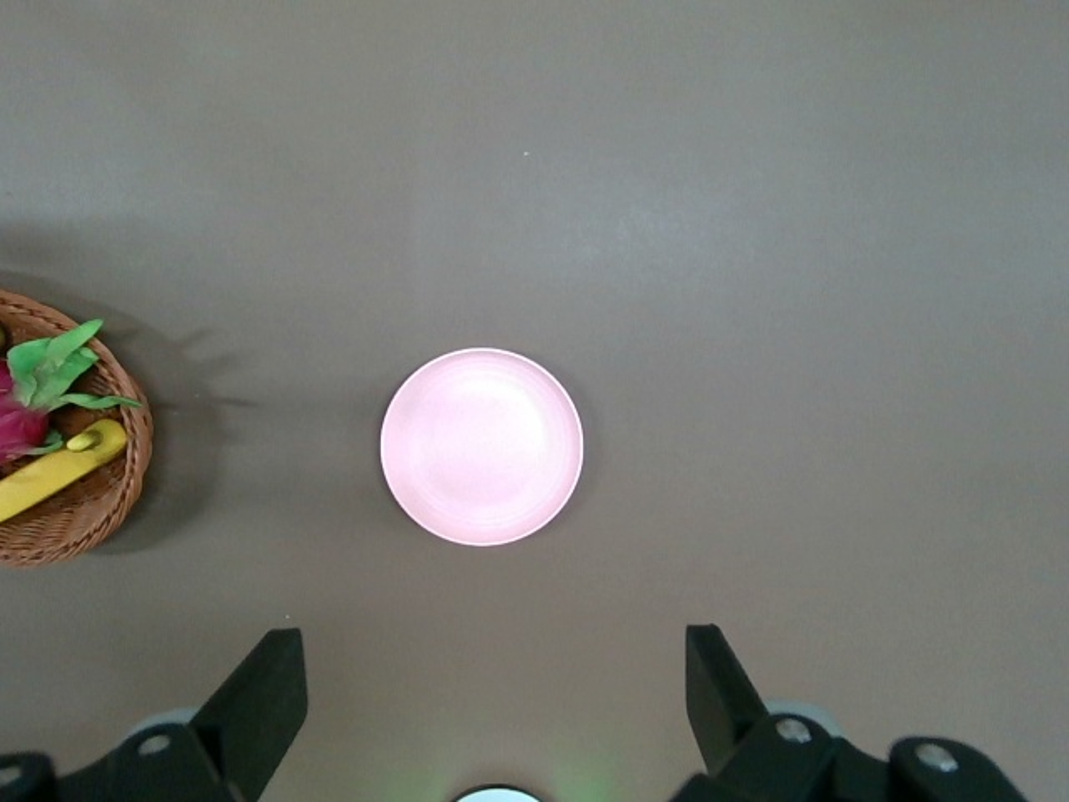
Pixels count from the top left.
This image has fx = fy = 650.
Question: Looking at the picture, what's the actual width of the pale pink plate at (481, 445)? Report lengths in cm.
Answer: 19.9 centimeters

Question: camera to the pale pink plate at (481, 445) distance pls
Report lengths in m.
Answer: Around 0.648 meters.

